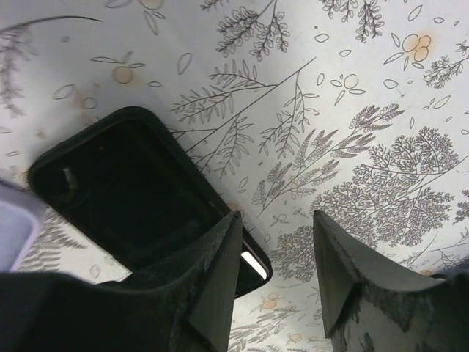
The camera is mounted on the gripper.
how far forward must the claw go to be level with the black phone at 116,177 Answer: Approx. 1.0 inches
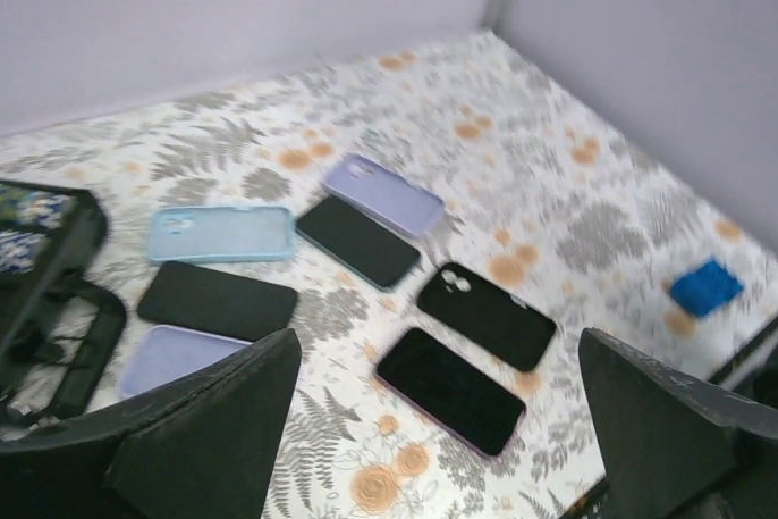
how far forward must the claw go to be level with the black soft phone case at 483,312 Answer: Approx. 9.4 inches
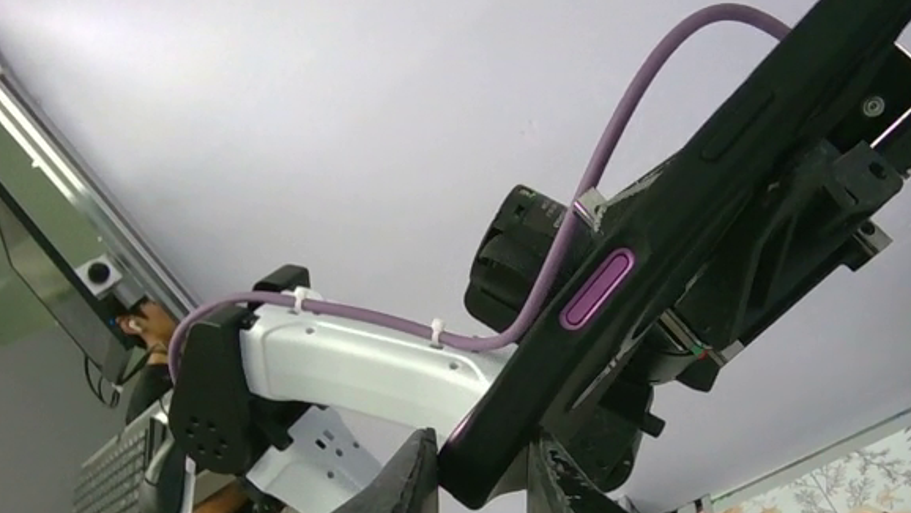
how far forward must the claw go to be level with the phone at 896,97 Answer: Approx. 6.7 inches
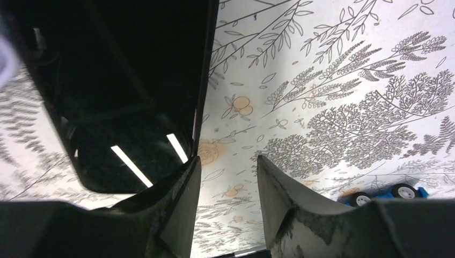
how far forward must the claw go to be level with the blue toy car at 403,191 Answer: Approx. 1.3 inches
